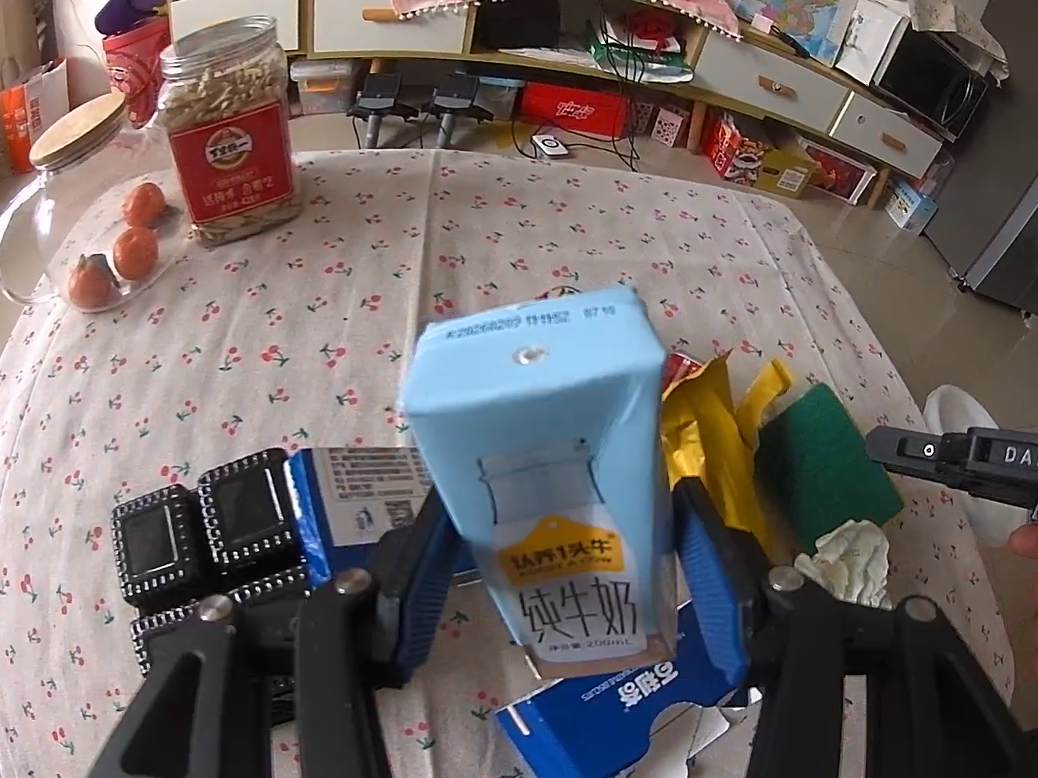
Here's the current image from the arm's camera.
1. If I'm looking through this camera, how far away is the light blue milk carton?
0.081 meters.
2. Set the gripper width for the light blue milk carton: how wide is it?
0.043 meters.
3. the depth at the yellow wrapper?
0.206 meters.
